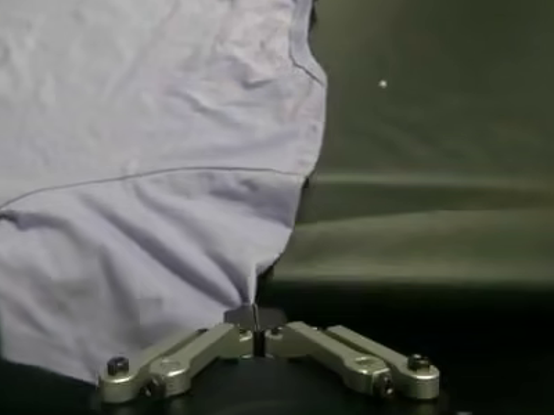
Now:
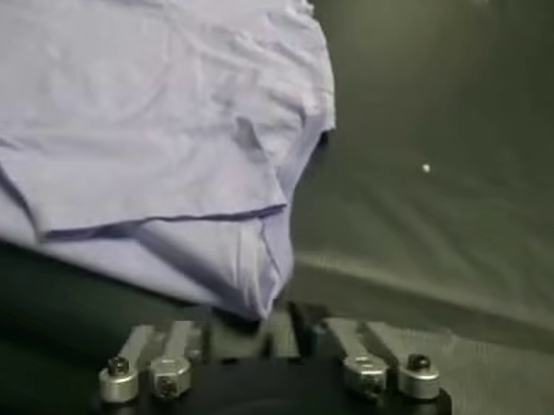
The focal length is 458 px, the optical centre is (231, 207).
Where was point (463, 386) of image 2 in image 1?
[457, 250]
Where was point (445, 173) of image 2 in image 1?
[400, 86]
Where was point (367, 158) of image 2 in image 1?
[327, 87]
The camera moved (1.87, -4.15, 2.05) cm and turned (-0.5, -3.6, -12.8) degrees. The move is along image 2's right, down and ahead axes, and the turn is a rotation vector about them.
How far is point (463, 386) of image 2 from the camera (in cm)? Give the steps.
In image 1: (457, 250)
Lens distortion: small
Corrected for the turn = (457, 250) rotated by (0.5, 3.6, 12.8) degrees = (478, 301)
Parallax in y = 301 - 386 = -85 px
Pixels from centre = 301 - 207 = 94 px
Depth = (focal length * move down - pixels from centre * move ahead) / parallax = (458 * (-4.15) - 94 * 2.05) / (-85) = (-1900.7 - 192.7) / (-85) = -2093.4 / (-85) = 24.6 cm
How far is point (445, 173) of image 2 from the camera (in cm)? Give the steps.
In image 1: (400, 86)
Lens distortion: small
Corrected for the turn = (400, 86) rotated by (0.5, 3.6, 12.8) degrees = (458, 123)
Parallax in y = 123 - 173 = -50 px
Pixels from centre = 123 - 207 = -84 px
Depth = (focal length * move down - pixels from centre * move ahead) / parallax = (458 * (-4.15) - (-84) * 2.05) / (-50) = (-1900.7 - (-172.2)) / (-50) = -1728.5 / (-50) = 34.6 cm
